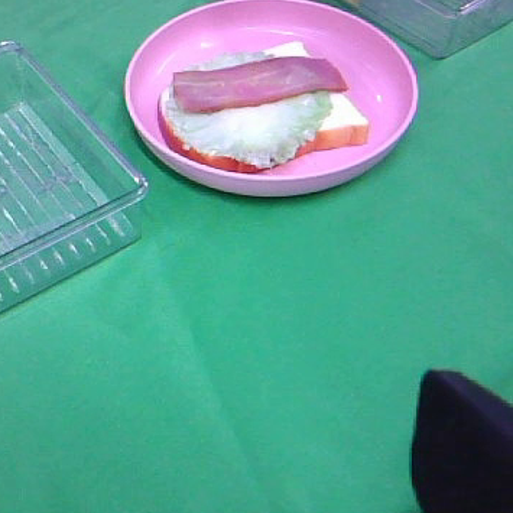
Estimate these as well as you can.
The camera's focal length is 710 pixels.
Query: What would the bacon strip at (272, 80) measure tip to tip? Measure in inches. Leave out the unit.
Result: 4.9
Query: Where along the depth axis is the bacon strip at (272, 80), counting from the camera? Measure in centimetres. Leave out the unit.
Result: 51.5
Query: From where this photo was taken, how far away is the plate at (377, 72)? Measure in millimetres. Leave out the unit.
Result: 544
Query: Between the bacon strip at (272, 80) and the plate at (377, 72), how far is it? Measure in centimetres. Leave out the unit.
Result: 8.9
